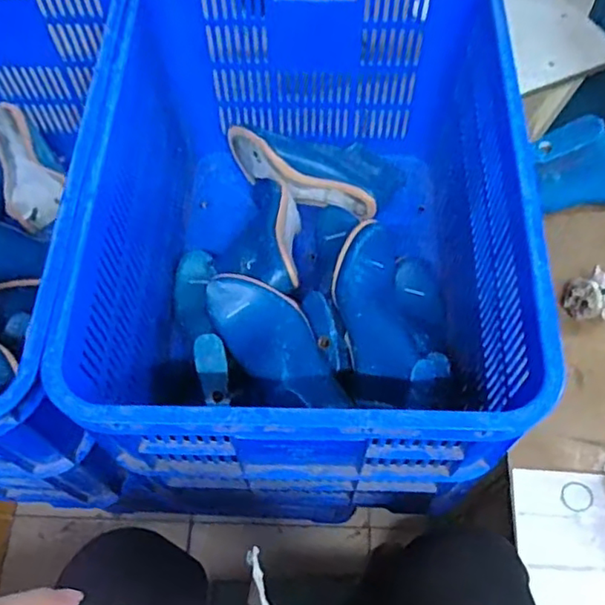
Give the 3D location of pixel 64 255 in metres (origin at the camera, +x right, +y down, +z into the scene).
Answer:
(-0.209, -0.036, 0.534)

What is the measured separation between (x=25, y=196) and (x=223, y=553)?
33.13 inches

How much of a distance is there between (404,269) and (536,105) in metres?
0.70

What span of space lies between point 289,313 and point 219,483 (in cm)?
21.5

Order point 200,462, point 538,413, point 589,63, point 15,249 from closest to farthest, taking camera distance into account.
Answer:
1. point 538,413
2. point 200,462
3. point 15,249
4. point 589,63

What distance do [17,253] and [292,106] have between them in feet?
1.60

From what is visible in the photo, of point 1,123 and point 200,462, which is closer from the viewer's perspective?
point 200,462

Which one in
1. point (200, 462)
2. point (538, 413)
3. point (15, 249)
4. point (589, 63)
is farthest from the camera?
point (589, 63)

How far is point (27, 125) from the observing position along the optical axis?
909mm

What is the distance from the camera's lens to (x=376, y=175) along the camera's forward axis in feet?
3.27

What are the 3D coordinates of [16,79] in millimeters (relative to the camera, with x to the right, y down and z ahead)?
(-410, -309, 919)

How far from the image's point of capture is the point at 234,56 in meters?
0.91

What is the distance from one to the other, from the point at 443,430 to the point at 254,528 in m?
0.91

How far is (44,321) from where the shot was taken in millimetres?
499

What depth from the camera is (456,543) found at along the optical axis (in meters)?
0.47

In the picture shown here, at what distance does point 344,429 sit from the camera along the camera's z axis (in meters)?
0.46

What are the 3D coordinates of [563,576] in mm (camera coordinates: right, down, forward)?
(240, 252, 508)

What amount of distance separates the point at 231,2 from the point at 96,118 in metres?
0.32

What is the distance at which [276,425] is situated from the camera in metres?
0.47

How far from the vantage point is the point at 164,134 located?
0.84 m

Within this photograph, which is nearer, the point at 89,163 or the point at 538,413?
the point at 538,413

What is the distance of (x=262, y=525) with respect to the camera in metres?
1.25

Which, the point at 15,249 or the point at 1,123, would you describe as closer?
the point at 15,249
